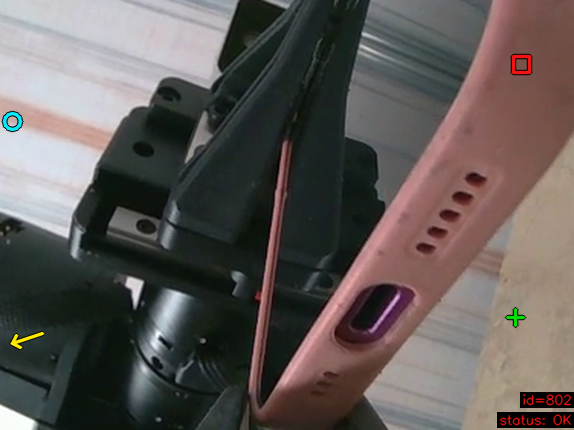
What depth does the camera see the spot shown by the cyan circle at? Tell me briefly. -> Its depth is about 77.9 cm.
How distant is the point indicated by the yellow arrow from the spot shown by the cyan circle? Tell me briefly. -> About 61.0 cm, straight-line.
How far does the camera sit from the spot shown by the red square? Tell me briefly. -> Around 5.3 cm.
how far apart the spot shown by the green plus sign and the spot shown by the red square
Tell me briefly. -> Estimated: 65.8 cm.
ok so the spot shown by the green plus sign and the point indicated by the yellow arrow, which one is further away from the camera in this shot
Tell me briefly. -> the spot shown by the green plus sign
